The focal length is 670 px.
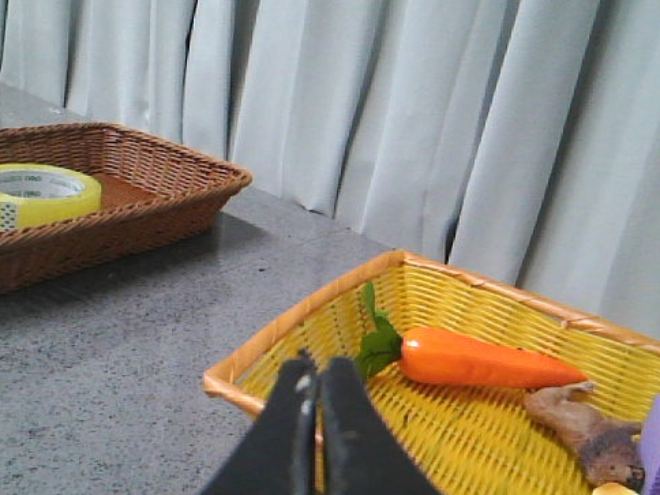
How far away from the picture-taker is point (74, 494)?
35.4 cm

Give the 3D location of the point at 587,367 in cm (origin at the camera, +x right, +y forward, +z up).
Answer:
(19.4, 51.5, -9.0)

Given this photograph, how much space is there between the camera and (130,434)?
15.93 inches

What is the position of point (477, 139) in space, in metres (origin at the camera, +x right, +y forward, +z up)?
(0.155, 0.699, 0.113)

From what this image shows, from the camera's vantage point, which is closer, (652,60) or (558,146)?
(652,60)

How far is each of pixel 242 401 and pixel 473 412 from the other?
0.21m

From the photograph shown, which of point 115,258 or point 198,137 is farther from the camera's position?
point 198,137

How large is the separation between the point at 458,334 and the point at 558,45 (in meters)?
0.31

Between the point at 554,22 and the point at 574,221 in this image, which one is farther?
the point at 574,221

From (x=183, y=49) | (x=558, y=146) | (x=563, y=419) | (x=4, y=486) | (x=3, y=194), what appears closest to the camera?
(x=4, y=486)

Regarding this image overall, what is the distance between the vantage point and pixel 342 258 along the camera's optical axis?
0.72 metres

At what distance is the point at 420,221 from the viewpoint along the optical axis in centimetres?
74.6

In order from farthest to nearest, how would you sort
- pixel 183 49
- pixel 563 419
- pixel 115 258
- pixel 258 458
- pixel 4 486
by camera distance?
pixel 183 49 > pixel 115 258 > pixel 563 419 > pixel 4 486 > pixel 258 458

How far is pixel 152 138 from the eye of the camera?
0.77m

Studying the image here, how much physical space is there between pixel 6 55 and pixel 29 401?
3.024 ft

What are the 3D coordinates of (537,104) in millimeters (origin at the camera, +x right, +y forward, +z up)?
(203, 654, 140)

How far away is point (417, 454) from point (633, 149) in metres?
0.37

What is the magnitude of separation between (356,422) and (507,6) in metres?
0.65

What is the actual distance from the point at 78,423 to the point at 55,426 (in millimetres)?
13

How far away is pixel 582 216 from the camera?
681 mm

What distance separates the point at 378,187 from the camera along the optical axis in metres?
0.77

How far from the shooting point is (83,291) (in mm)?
546

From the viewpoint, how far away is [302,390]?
98mm
